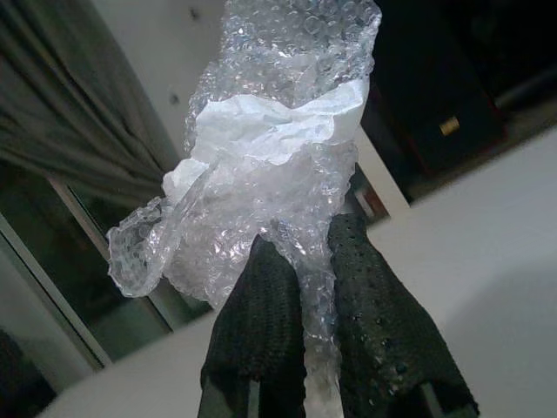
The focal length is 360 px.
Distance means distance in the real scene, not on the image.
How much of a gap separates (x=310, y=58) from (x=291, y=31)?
0.014m

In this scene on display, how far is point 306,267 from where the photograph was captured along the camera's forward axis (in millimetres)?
76

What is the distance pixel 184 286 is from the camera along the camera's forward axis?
12.2 cm

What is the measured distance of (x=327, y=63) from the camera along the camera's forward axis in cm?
12.4

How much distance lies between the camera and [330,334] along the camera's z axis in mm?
72

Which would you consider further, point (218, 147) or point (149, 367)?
point (149, 367)

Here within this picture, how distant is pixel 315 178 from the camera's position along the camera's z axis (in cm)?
10.4

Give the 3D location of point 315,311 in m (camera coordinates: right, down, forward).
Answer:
(0.007, 0.021, 0.073)

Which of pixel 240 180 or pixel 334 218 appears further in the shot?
pixel 240 180

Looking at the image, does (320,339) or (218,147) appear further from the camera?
(218,147)

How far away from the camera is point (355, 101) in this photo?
0.116 metres

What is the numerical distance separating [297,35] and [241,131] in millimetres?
43

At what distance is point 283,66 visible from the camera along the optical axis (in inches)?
5.03

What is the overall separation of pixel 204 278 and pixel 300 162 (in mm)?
50

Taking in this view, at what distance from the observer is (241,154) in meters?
0.117

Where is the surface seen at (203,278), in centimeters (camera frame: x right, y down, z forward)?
(-2.6, 2.4, 11.8)

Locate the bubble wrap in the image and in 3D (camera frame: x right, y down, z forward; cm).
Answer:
(269,184), at (-0.3, -0.7, 10.8)
